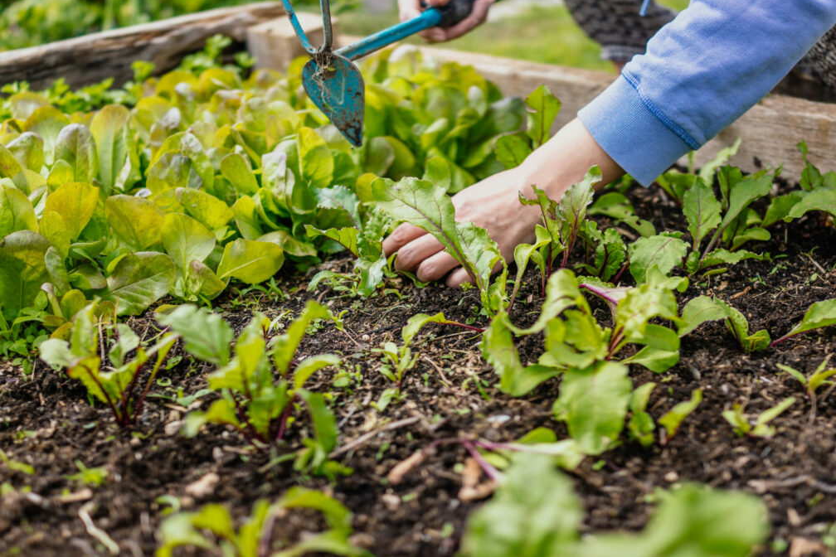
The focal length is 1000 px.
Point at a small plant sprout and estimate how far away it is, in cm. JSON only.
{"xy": [253, 371], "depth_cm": 64.9}
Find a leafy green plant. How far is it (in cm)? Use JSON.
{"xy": [588, 355], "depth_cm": 68.6}
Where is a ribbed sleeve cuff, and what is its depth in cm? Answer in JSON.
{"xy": [633, 132], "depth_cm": 84.9}
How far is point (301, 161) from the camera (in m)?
0.947
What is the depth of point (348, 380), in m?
0.743
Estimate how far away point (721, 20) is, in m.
0.799
